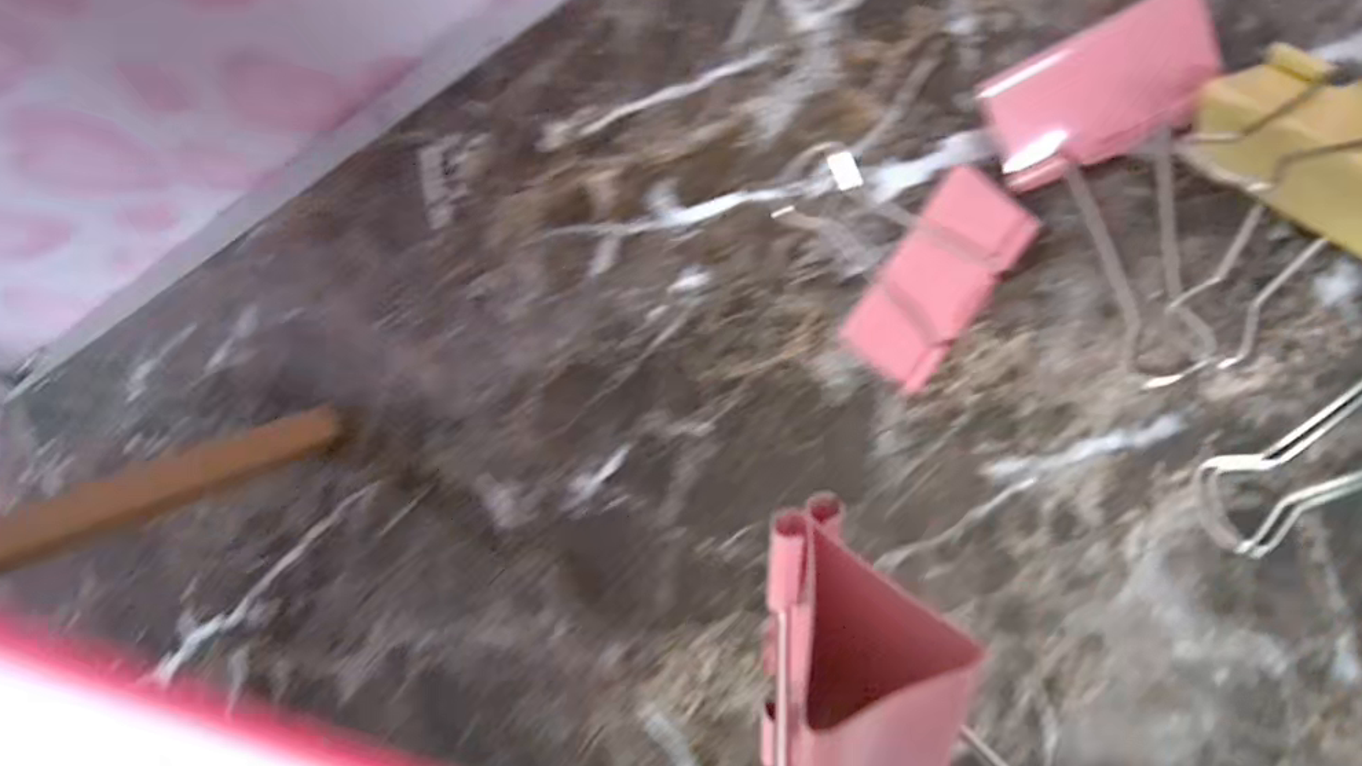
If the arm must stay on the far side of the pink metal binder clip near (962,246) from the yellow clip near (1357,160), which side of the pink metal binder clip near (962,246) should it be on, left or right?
left
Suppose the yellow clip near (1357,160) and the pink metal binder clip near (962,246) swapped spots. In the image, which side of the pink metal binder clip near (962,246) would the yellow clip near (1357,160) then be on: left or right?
left
